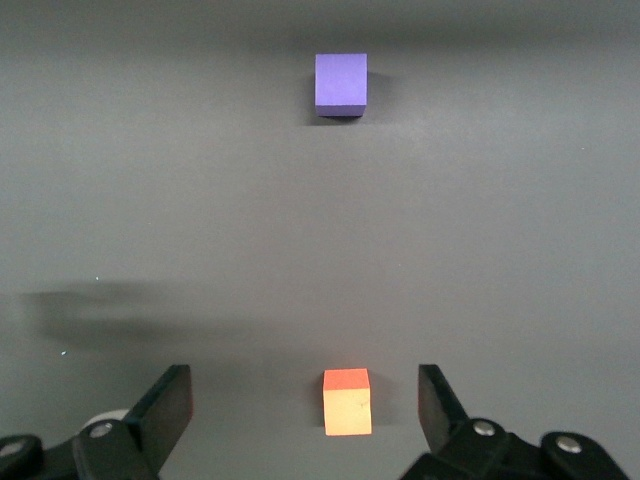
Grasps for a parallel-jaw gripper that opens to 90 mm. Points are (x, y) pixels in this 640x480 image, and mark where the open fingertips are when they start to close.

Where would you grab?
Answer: [[308, 88], [372, 87]]

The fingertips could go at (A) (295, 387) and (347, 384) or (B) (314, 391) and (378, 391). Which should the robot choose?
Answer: B

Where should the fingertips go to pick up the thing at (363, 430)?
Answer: [[317, 400], [376, 398]]

